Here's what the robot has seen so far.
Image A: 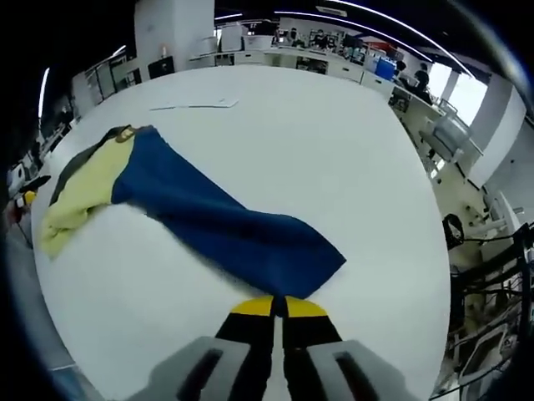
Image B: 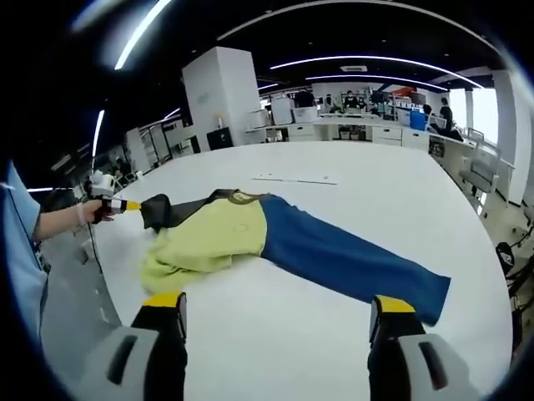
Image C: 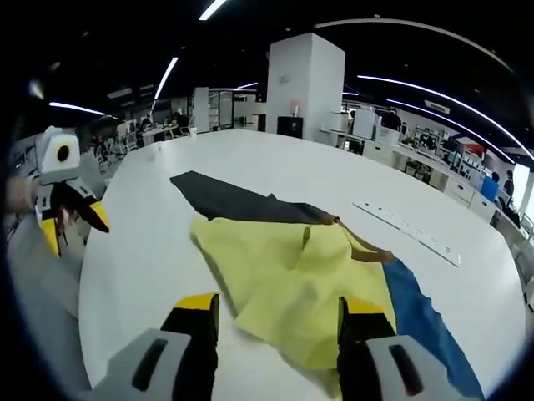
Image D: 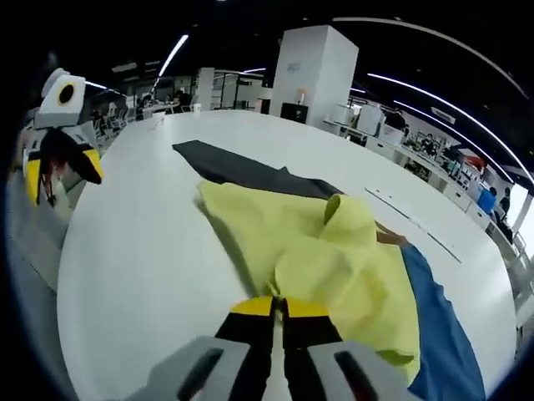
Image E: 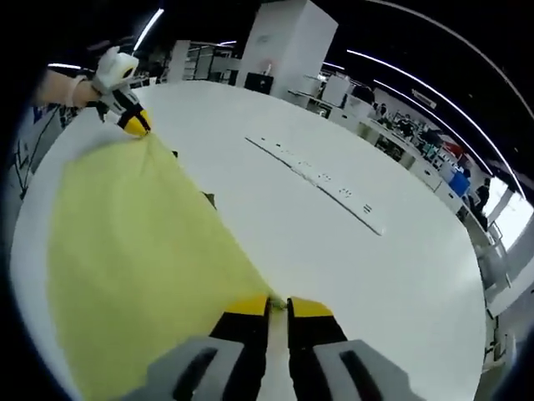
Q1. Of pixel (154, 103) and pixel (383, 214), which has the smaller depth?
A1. Pixel (383, 214).

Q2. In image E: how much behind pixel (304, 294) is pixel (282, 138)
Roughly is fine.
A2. 23 cm.

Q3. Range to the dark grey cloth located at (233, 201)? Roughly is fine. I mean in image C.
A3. 35 cm.

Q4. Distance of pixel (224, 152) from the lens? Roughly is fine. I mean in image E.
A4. 26 cm.

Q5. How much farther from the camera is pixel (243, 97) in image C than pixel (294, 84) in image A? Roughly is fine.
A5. 482 cm.

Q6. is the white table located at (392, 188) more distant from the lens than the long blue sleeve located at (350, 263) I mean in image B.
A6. Yes.

